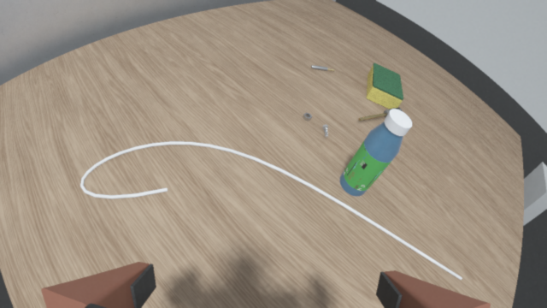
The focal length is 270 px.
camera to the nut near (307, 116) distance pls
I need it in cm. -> The depth is 44.4cm.
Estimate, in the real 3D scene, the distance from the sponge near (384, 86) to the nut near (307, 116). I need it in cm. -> It's about 19.1cm.
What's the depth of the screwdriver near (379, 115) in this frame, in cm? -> Estimated at 47.6cm.
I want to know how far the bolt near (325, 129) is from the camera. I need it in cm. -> Depth: 42.4cm.
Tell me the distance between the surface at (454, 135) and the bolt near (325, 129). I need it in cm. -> The distance is about 35.6cm.
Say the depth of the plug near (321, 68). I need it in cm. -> It's 54.8cm away.
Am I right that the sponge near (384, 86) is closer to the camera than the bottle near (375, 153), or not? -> nope
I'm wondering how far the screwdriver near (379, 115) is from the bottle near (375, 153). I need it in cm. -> approx 20.8cm
